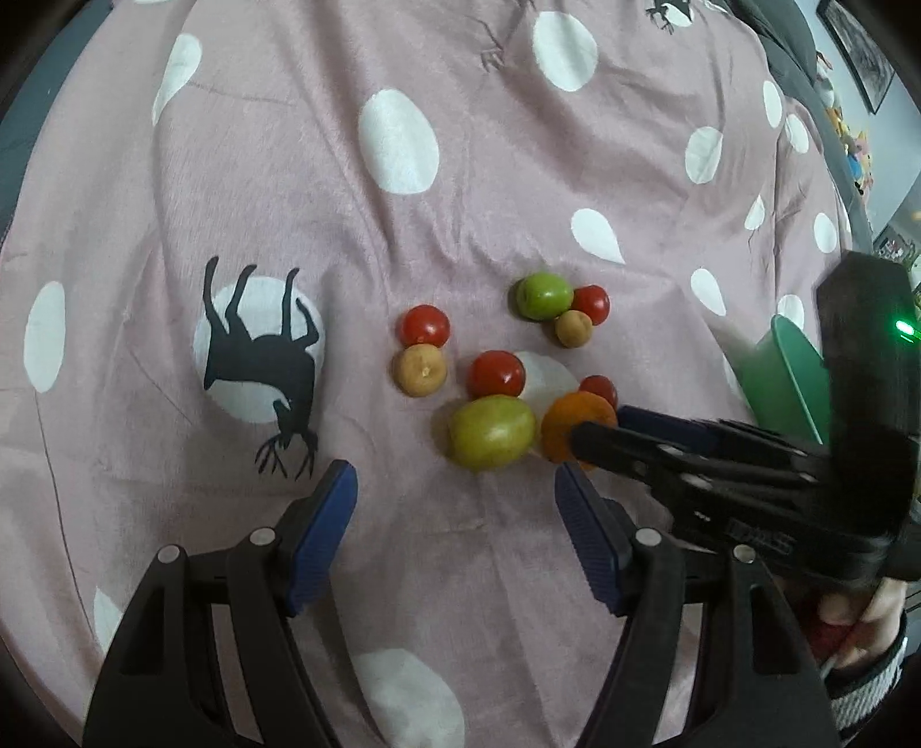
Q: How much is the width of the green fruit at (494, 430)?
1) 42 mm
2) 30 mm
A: 1)
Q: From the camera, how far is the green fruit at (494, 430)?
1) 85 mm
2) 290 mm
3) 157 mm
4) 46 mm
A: 3)
